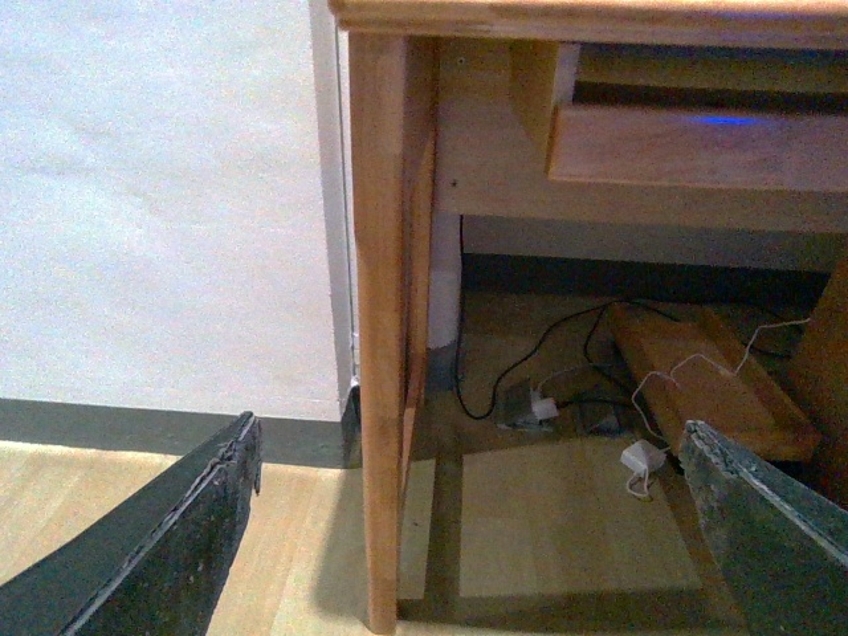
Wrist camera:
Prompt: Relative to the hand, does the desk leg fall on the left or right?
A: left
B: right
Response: A: left

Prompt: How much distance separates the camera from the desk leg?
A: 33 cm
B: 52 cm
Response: A: 33 cm

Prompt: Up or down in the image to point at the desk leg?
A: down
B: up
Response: B: up

